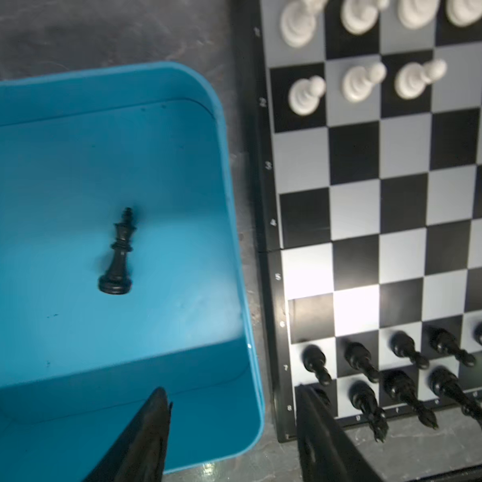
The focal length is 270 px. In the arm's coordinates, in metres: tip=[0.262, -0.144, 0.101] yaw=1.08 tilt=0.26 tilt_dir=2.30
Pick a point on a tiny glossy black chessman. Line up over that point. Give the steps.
Tiny glossy black chessman: at (358, 355)
Spot straight below the gripper: (218, 293)
Gap right in the image ~ 0.094 m
Gap up in the image ~ -0.037 m
Image right, in the arm's axes = (cos(yaw), sin(yaw)) = (cos(1.08), sin(1.08)) = (0.471, 0.882)
Image up, in the arm's axes = (-sin(yaw), cos(yaw)) = (-0.882, 0.471)
Move = gap right * image right + gap up * image up = 0.094 * (0.471, 0.882) + (-0.037) * (-0.882, 0.471) = (0.077, 0.065) m
Target = tip + move = (0.262, -0.144) + (0.077, 0.065) = (0.339, -0.079) m
Length of the move = sqrt(0.077**2 + 0.065**2) = 0.101 m
Lined up before moving (within 0.02 m)? 0.101 >= 0.02, so no
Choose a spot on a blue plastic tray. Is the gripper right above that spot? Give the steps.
Blue plastic tray: at (7, 367)
Spot straight below the gripper: (218, 293)
Gap right in the image ~ -0.144 m
Gap up in the image ~ -0.046 m
Image right, in the arm's axes = (cos(yaw), sin(yaw)) = (cos(1.08), sin(1.08)) = (0.471, 0.882)
Image up, in the arm's axes = (-sin(yaw), cos(yaw)) = (-0.882, 0.471)
Move = gap right * image right + gap up * image up = -0.144 * (0.471, 0.882) + (-0.046) * (-0.882, 0.471) = (-0.027, -0.149) m
Target = tip + move = (0.262, -0.144) + (-0.027, -0.149) = (0.235, -0.293) m
Length of the move = sqrt((-0.027)**2 + (-0.149)**2) = 0.151 m
Lined up (within 0.02 m)? 0.151 >= 0.02, so no
